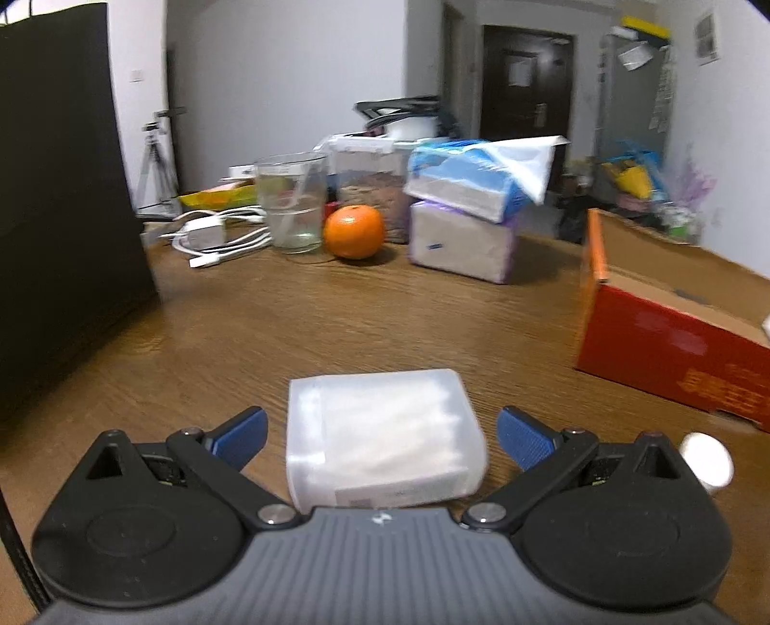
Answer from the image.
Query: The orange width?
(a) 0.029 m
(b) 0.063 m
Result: b
